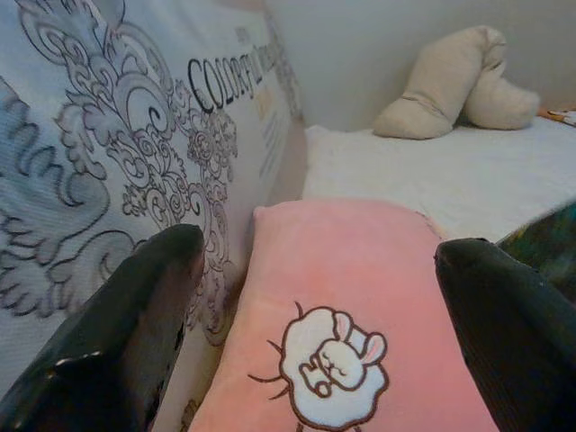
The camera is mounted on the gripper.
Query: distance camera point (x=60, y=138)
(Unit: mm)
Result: Roughly 185 mm
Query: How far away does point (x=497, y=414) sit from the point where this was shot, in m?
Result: Roughly 0.074 m
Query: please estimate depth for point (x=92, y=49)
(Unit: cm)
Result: Roughly 22.9 cm
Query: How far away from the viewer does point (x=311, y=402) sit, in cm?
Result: Roughly 23.0 cm
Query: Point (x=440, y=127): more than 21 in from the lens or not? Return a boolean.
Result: True
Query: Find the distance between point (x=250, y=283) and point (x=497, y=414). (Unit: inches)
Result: Roughly 10.9 in
